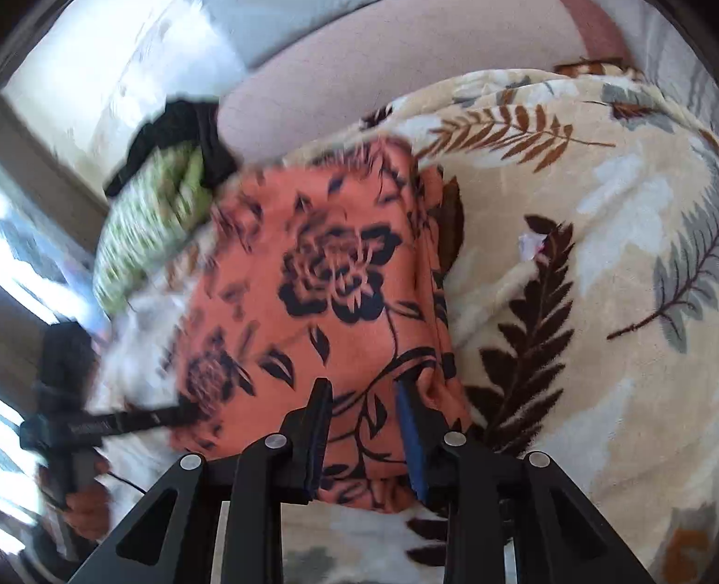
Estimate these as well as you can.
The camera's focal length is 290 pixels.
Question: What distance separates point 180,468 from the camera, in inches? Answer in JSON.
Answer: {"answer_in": 2.3}

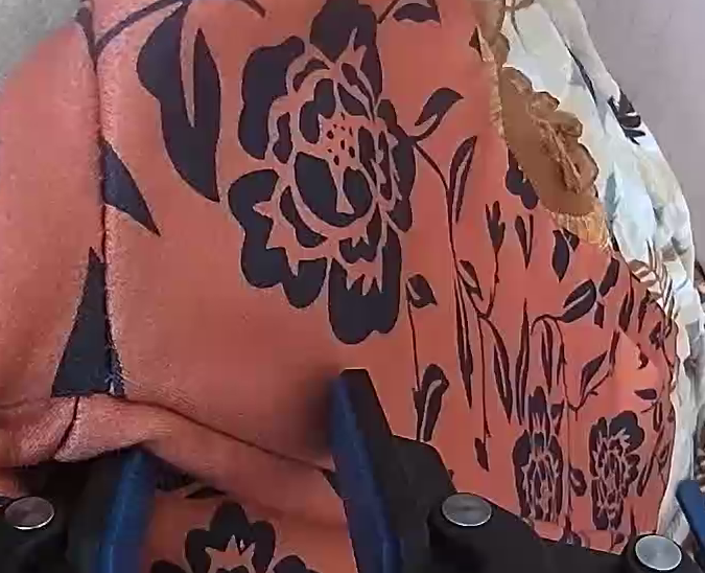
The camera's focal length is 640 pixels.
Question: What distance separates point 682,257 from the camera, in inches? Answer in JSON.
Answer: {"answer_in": 29.9}

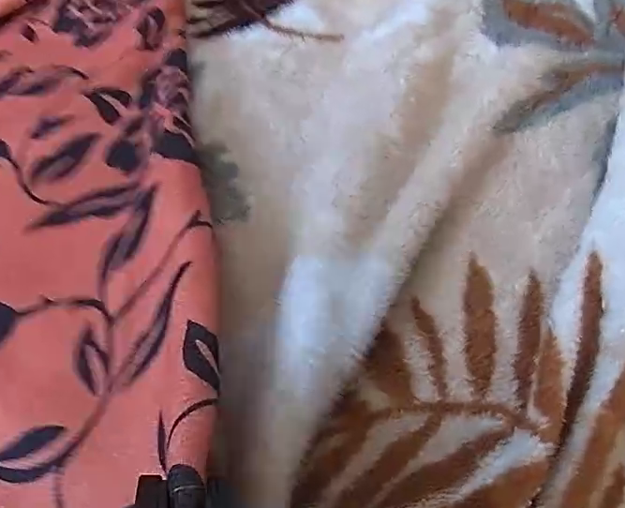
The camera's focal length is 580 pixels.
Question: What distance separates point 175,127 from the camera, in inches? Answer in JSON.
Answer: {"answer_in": 7.6}

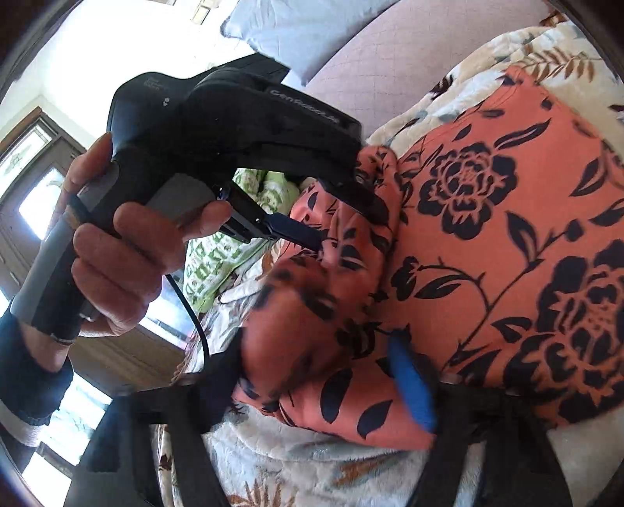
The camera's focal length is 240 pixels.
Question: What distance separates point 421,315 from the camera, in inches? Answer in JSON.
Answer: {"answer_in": 4.3}

